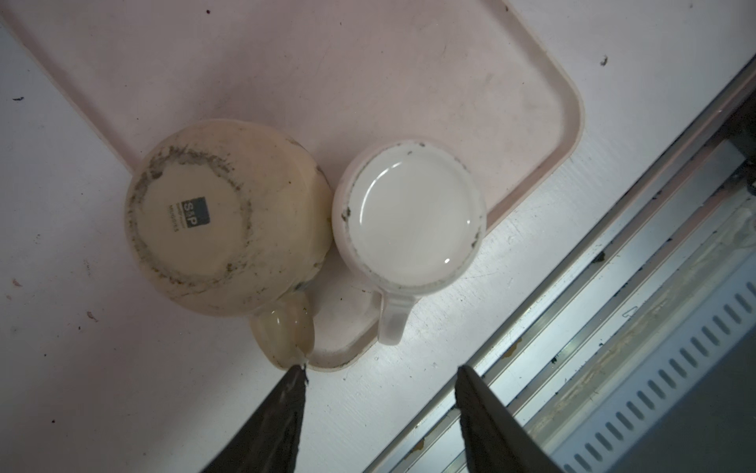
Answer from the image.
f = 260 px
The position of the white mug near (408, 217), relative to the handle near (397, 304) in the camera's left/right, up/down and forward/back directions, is 0.3 cm to the right, 3.3 cm up and 1.4 cm back.
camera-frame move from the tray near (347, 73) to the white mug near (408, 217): 3.4 cm to the right, 10.5 cm down and 9.8 cm back
